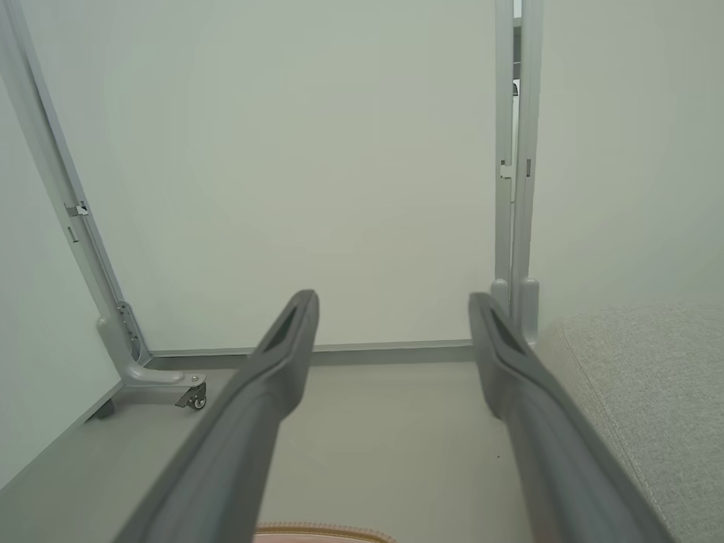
Query: how far the seat located at (718, 395) from the surface at (392, 372)
Answer in mm.
Result: 720 millimeters
Query: Let me know the depth of the seat located at (718, 395). Answer in mm.
Result: 306 millimeters
Query: Depth to the surface at (661, 335), please. Answer in mm.
Result: 397 millimeters
Query: What depth does the camera see the surface at (392, 372) at (mm)?
Result: 970 millimeters
Query: Which object, the surface at (602, 522) or the surface at (30, 95), has more distance to the camera?
Result: the surface at (30, 95)
Query: So how far is the surface at (346, 207) from the surface at (224, 84) (mm)?
Result: 352 millimeters
